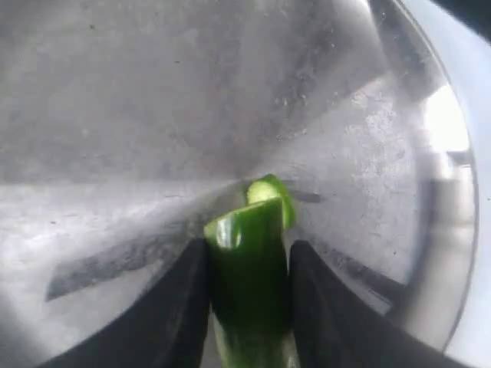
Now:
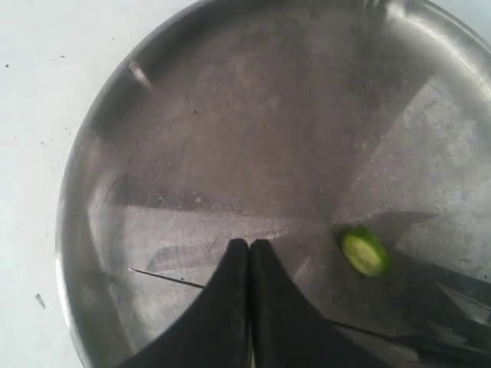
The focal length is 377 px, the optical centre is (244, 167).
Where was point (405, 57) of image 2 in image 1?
[336, 18]
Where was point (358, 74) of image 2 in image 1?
[288, 26]
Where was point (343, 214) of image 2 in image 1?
[257, 173]
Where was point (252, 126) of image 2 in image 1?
[162, 58]
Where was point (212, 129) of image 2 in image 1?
[112, 52]
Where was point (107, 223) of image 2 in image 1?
out of view
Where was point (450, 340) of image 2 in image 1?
hidden
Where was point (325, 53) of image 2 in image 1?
out of view
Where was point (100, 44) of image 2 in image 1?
out of view
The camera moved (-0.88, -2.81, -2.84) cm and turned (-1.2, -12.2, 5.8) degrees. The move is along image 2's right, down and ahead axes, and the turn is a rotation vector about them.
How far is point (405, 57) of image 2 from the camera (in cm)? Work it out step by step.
In image 1: (336, 18)
Lens distortion: small
With the camera's turn undone = (336, 18) rotated by (1.2, 12.2, -5.8) degrees = (410, -16)
Parallax in y = -16 - 57 = -73 px
Pixels from centre = -16 - 167 = -183 px
Depth = (focal length * move down - pixels from centre * move ahead) / parallax = (377 * (-2.81) - (-183) * (-2.84)) / (-73) = (-1059.37 - 519.72) / (-73) = -1579.09 / (-73) = 21.6 cm
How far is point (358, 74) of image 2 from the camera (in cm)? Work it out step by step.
In image 1: (288, 26)
Lens distortion: small
With the camera's turn undone = (288, 26) rotated by (1.2, 12.2, -5.8) degrees = (357, 2)
Parallax in y = 2 - 74 = -72 px
Pixels from centre = 2 - 167 = -165 px
Depth = (focal length * move down - pixels from centre * move ahead) / parallax = (377 * (-2.81) - (-165) * (-2.84)) / (-72) = (-1059.37 - 468.6) / (-72) = -1527.97 / (-72) = 21.2 cm
